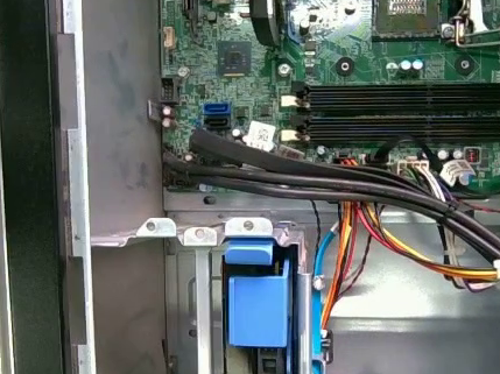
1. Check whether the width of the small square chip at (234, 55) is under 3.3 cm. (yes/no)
Yes.
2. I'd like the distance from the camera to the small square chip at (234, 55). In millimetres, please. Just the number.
298
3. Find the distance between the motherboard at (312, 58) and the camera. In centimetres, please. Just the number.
29.5
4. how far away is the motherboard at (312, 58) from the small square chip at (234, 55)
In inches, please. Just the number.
2.0
